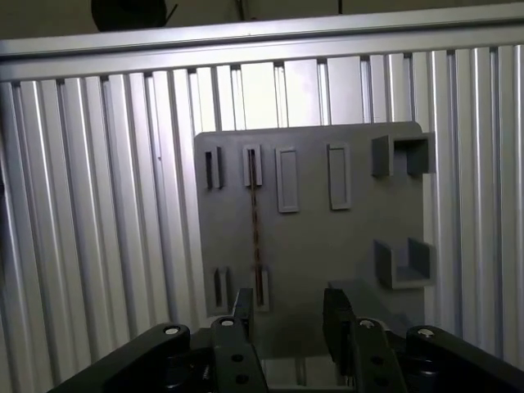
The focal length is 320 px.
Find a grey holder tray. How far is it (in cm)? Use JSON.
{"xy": [339, 187], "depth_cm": 28.6}
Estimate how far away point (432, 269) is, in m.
0.265
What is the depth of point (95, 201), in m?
0.298
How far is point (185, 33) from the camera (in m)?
0.285
